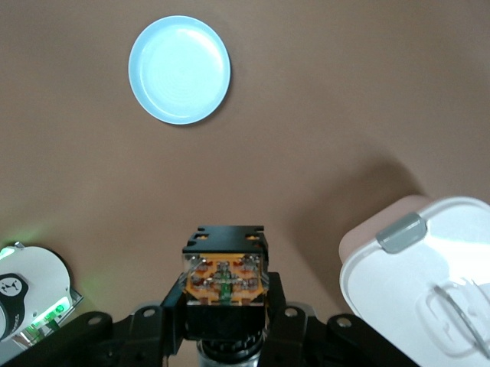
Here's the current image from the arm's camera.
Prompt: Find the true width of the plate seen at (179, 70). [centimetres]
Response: It's about 18.9 cm across.

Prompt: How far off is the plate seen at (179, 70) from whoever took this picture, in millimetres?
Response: Roughly 543 mm.

